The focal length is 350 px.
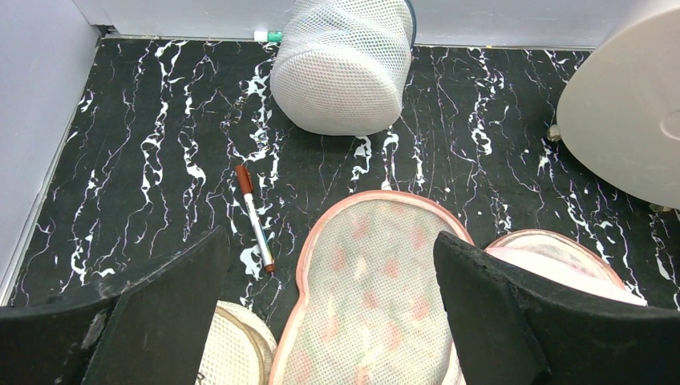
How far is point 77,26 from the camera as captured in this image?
1.708ft

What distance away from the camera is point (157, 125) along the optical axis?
0.47m

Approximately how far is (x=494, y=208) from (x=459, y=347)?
0.36m

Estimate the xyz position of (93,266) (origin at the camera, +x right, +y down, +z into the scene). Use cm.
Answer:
(-27.0, 8.0, 38.6)

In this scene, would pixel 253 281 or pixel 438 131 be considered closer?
pixel 253 281

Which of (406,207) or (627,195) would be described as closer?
(406,207)

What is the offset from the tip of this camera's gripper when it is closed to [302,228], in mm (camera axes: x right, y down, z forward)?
(-35, 21, 267)

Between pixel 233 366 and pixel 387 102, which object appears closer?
pixel 233 366

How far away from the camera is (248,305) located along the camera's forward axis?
1.234ft

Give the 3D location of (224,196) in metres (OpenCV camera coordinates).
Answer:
(-0.135, 0.000, 0.428)

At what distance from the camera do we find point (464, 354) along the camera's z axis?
0.11 m

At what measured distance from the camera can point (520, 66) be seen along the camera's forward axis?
21.38 inches

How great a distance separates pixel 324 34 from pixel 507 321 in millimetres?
332

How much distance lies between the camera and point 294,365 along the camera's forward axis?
0.34m

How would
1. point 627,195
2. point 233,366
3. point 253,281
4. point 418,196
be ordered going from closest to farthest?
point 233,366 → point 253,281 → point 418,196 → point 627,195

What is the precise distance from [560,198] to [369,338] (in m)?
0.31

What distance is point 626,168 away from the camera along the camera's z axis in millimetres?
413

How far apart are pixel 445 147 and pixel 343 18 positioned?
218mm

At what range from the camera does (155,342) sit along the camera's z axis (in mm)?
91

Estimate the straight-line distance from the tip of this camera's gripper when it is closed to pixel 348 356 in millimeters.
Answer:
258

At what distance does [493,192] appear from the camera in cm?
44.8

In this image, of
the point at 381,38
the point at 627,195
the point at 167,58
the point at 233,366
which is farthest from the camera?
the point at 167,58

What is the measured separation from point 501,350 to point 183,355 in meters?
0.09

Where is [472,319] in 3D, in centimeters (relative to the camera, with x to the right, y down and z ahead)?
(4.3, 3.8, 10.6)

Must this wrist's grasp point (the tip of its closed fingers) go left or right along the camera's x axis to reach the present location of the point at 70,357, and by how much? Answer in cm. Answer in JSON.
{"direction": "left", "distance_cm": 4.6}

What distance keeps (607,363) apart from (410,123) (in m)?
0.46

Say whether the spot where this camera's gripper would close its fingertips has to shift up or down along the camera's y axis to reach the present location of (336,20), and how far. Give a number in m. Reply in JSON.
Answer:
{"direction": "up", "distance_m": 0.200}
